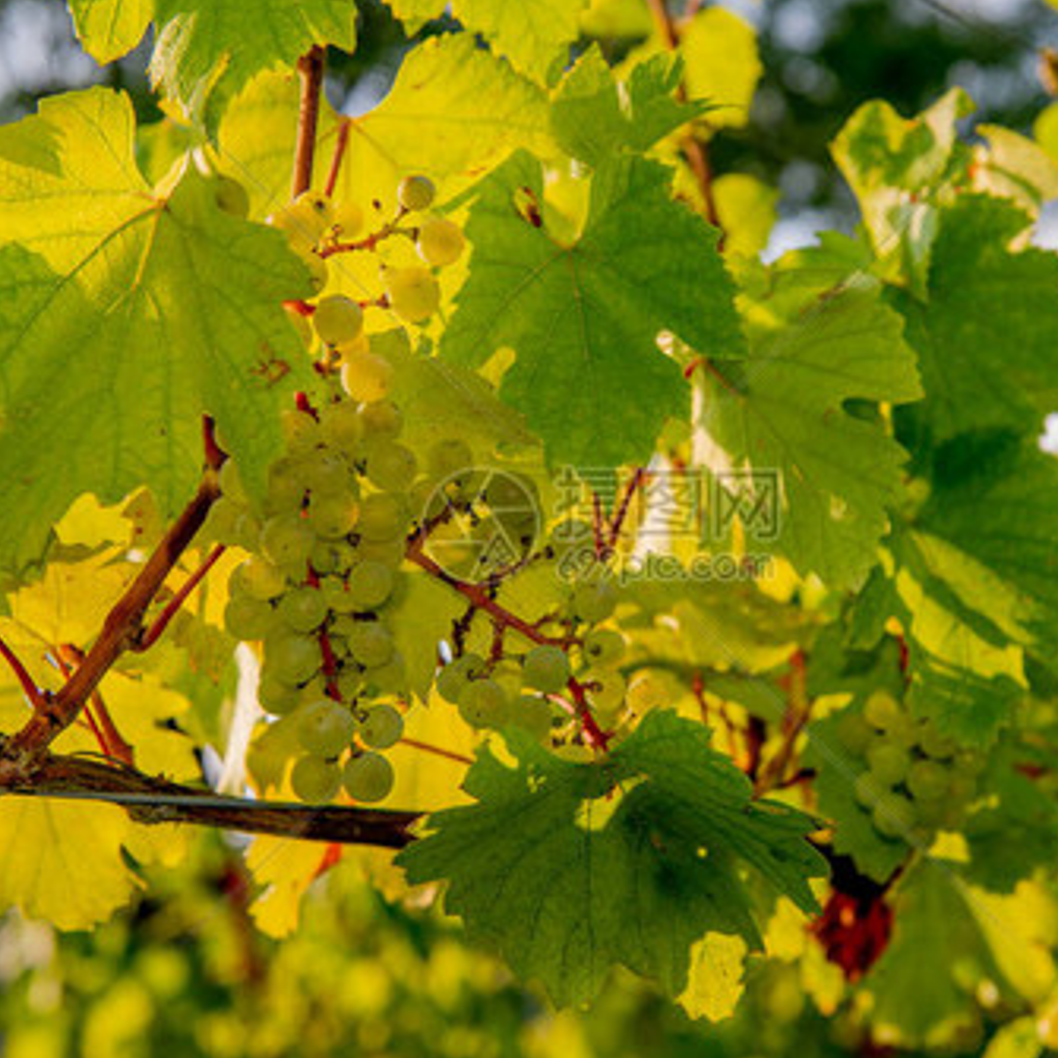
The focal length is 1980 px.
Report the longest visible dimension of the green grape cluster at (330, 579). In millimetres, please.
129 mm.

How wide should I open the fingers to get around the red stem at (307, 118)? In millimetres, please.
4 mm.

